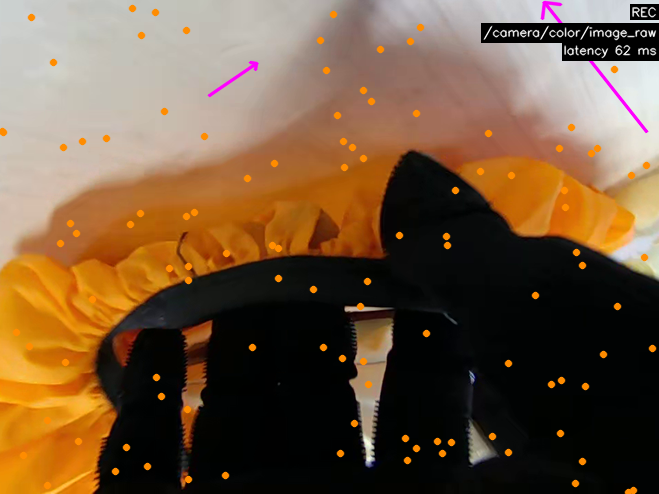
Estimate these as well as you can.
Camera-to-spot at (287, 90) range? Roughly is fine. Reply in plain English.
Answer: I'd estimate 98 millimetres.
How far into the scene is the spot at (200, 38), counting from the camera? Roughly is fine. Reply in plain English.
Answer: It's 82 millimetres away.
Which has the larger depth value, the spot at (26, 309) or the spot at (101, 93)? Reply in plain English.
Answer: The spot at (26, 309) is further.
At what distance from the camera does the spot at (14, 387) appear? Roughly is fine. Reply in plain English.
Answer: I'd say 133 millimetres.
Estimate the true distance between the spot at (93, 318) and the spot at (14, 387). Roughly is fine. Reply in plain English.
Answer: I'd say 38 millimetres.
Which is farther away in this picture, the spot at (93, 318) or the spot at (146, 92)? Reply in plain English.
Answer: The spot at (93, 318).
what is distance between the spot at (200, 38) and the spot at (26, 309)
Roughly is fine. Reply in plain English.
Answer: 111 millimetres or so.
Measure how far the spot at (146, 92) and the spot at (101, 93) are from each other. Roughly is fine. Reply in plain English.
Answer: Looks like 10 millimetres.
